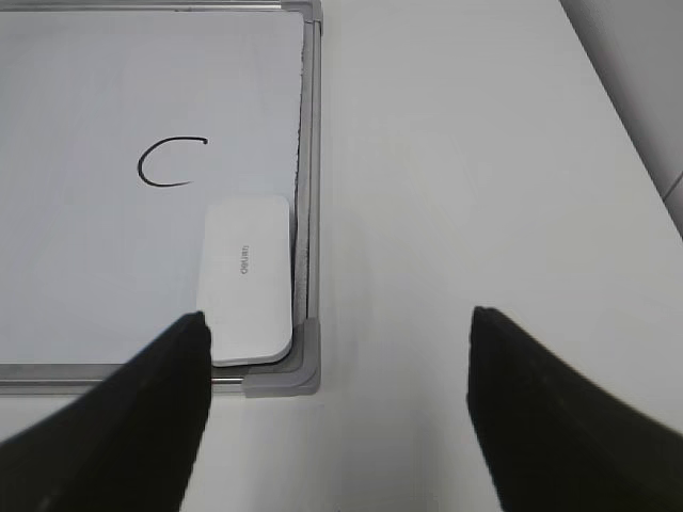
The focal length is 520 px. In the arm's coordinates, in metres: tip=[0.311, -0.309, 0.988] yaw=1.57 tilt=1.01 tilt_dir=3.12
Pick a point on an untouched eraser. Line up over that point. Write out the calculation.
Untouched eraser: pixel (245, 272)
Where the gripper would land: (319, 488)
Error right in the picture ≈ -0.052 m
Error up in the picture ≈ 0.133 m
Picture right, in the arm's axes = (cos(yaw), sin(yaw)) = (cos(1.57), sin(1.57)) = (0.001, 1.000)
Picture up, in the arm's axes = (-sin(yaw), cos(yaw)) = (-1.000, 0.001)
Move = error right × picture right + error up × picture up = -0.052 × (0.001, 1.000) + 0.133 × (-1.000, 0.001) = (-0.133, -0.052) m
New position = tip + move = (0.311, -0.309) + (-0.133, -0.052) = (0.178, -0.361) m
Length of the move = √((-0.133)² + (-0.052)²) = 0.143 m
Already lined up (within 0.02 m)? 0.143 ≥ 0.02, so no
